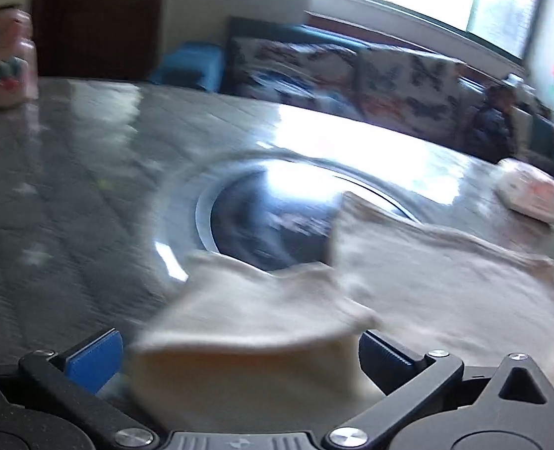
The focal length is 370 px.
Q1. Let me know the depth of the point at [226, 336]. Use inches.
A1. 7.2 inches.

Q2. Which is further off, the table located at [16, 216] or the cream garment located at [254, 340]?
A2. The table.

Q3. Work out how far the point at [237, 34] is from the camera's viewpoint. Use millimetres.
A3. 1665 millimetres.

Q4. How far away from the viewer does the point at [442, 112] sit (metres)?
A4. 1.782 metres.

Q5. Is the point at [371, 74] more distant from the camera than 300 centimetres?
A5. No.

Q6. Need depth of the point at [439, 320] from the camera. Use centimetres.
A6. 25.6 centimetres.

